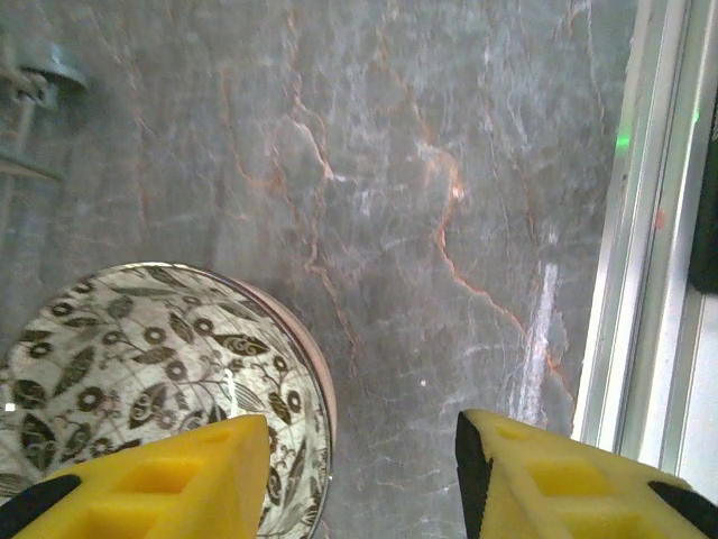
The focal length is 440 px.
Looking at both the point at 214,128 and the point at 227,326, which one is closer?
the point at 227,326

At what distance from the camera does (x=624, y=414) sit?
8.39 inches

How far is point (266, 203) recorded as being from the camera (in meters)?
0.23

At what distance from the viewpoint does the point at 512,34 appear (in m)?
0.23

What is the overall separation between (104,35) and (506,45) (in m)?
0.21

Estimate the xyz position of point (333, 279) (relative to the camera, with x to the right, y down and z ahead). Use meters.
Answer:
(-0.010, 0.004, 0.223)

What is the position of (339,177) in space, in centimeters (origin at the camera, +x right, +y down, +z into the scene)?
(-0.7, -4.7, 22.6)

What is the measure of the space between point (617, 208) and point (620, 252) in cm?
2.2

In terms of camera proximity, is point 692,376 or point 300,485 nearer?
point 300,485

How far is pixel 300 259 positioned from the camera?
0.734ft

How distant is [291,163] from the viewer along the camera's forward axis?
227 mm

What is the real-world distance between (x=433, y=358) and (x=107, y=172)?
0.19 metres

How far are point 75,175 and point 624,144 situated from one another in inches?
11.20

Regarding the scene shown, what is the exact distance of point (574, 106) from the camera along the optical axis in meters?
0.22

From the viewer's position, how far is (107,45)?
0.767 ft

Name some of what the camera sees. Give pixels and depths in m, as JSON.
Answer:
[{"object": "leaf-patterned bowl", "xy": [135, 382], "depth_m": 0.183}, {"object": "bench", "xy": [449, 168], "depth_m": 0.224}]

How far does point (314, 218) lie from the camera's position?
225mm

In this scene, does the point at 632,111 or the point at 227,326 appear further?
the point at 632,111
